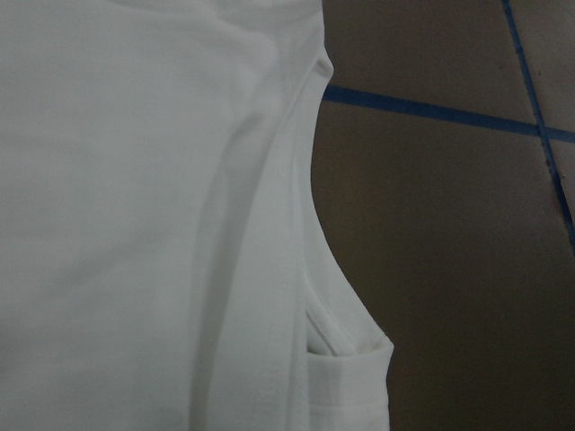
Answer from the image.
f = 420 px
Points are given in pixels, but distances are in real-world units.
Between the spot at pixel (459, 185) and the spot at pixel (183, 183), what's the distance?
The distance is about 179 mm.
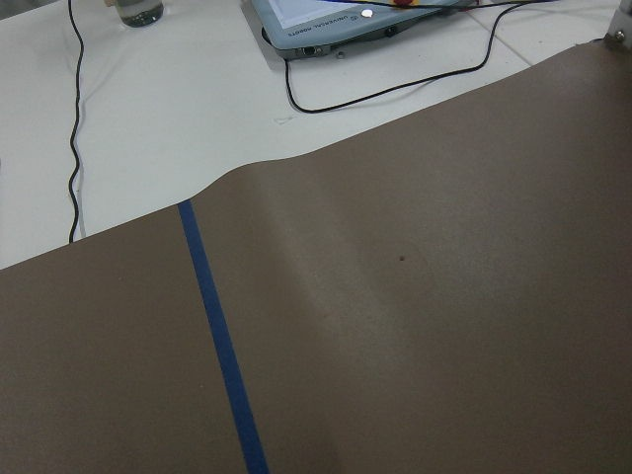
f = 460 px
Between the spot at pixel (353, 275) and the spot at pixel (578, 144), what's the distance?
The distance is about 187 mm.
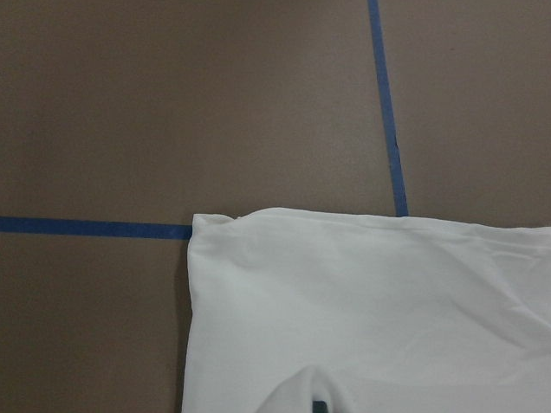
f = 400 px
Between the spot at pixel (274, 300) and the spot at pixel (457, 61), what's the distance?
The distance is about 278 mm.
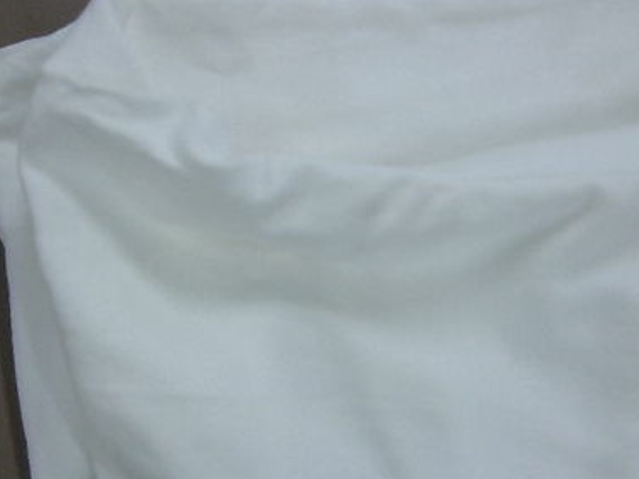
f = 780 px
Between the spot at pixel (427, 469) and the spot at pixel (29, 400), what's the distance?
The distance is about 95 mm.
